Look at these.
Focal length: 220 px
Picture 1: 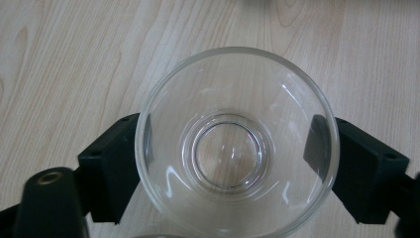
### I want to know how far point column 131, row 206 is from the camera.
roughly 155 mm

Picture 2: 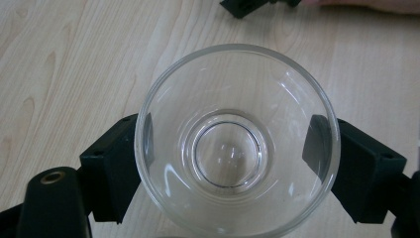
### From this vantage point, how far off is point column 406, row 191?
roughly 64 mm

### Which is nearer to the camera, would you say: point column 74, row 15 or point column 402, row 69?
point column 402, row 69

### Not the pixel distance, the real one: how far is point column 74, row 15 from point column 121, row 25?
roughly 56 mm

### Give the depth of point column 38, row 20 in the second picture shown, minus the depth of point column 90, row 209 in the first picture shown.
162 mm

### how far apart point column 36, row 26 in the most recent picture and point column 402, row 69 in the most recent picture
roughly 367 mm

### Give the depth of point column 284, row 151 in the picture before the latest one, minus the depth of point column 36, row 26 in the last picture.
-84 mm

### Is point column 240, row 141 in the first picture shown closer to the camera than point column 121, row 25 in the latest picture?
yes

